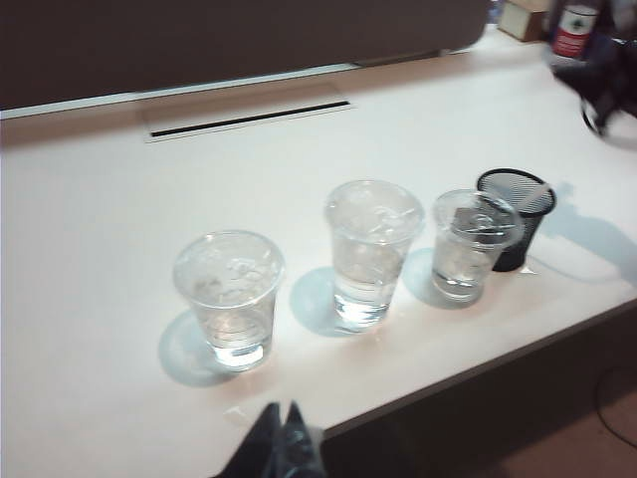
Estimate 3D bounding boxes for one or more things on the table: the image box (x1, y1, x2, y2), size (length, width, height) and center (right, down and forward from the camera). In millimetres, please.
- clear plastic cup: [173, 231, 285, 371]; [91, 80, 126]; [-80, 69, 441] mm
- clear plastic cup: [325, 180, 424, 332]; [88, 76, 150]; [50, 26, 476] mm

